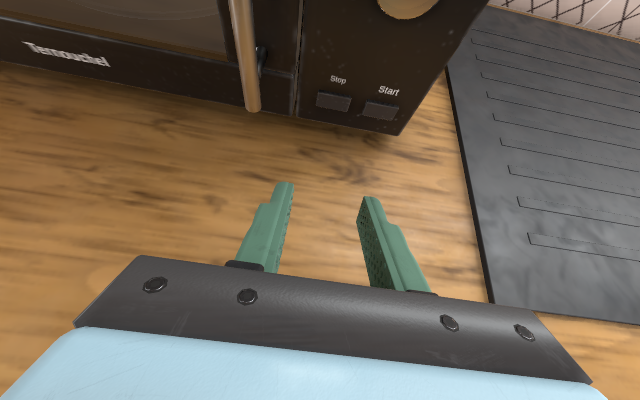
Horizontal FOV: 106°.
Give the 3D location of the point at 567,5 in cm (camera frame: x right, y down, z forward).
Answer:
(45.8, -36.0, 44.7)

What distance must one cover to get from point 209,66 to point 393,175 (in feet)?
0.64

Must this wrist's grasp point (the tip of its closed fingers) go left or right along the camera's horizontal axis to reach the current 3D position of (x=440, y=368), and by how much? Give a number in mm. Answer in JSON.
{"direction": "right", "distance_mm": 21}

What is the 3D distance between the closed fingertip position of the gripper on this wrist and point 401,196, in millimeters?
118

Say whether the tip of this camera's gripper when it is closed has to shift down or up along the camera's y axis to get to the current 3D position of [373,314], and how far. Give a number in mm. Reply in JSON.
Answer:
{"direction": "down", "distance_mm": 26}

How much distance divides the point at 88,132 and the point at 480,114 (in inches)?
16.69

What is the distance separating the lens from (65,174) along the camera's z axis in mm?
201

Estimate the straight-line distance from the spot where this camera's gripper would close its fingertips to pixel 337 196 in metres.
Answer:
0.08

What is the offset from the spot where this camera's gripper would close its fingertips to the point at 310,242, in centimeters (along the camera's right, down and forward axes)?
(-1.2, 3.5, 5.5)

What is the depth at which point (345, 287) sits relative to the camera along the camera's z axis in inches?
2.54

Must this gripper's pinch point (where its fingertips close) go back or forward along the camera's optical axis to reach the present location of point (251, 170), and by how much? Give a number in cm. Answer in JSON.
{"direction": "forward", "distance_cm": 7.6}

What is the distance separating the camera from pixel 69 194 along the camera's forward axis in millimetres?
194

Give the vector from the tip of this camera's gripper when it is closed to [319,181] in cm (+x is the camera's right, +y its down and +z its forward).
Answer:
(-0.4, -2.0, 8.2)

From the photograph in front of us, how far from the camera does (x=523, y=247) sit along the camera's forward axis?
22.9 centimetres

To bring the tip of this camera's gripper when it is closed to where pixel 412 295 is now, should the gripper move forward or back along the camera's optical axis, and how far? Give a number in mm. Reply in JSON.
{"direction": "back", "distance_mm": 86}

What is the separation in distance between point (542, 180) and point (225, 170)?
1.118 feet

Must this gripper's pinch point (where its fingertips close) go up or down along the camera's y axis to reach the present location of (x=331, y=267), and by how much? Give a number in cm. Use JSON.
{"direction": "down", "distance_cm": 5.4}

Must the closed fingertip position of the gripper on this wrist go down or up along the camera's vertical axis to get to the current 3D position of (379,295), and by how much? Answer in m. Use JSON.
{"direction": "down", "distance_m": 0.024}

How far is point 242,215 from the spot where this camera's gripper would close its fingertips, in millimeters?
91

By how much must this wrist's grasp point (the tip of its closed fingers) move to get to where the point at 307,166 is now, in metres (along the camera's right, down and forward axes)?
(-0.016, -0.035, 0.087)
